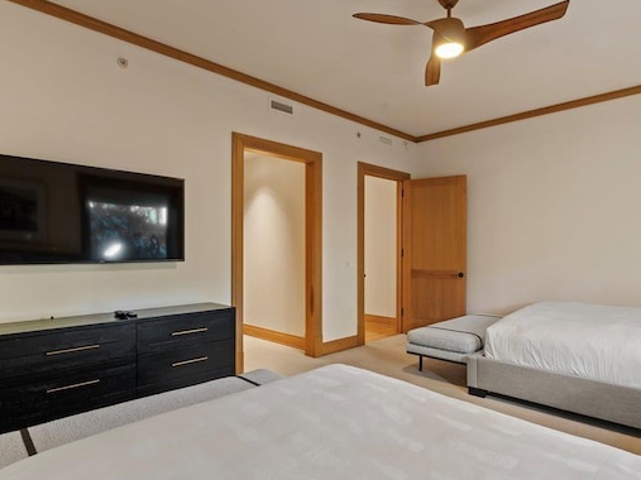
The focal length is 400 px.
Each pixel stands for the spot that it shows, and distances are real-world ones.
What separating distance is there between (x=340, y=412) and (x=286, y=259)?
412 cm

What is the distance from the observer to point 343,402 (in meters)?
1.54

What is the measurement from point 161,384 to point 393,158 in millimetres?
4299

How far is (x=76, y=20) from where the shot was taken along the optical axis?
3113 millimetres

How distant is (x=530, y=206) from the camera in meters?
4.94

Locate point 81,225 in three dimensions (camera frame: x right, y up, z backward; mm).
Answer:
(-1752, 107, -3068)

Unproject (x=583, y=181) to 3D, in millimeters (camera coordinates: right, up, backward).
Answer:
(3131, 700, -4482)

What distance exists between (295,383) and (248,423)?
0.43 metres

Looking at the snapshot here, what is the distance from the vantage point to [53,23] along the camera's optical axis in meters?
3.04

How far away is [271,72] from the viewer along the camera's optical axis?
4014 millimetres

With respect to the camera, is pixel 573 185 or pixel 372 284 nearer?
pixel 573 185

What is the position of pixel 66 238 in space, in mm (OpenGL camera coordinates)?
(-1815, 13, -2996)

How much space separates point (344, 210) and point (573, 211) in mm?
2799

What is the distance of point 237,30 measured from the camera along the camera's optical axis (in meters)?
3.25

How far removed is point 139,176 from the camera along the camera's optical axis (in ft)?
11.0

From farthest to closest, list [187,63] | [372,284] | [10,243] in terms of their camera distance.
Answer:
[372,284] → [187,63] → [10,243]

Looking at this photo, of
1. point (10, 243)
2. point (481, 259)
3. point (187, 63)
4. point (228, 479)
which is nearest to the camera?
point (228, 479)

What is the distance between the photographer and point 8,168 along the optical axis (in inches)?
109

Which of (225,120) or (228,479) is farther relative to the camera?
(225,120)

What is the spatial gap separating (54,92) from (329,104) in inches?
110

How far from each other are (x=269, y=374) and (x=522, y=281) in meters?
3.98

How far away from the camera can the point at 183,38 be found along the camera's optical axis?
341 cm

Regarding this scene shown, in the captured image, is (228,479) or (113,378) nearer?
(228,479)
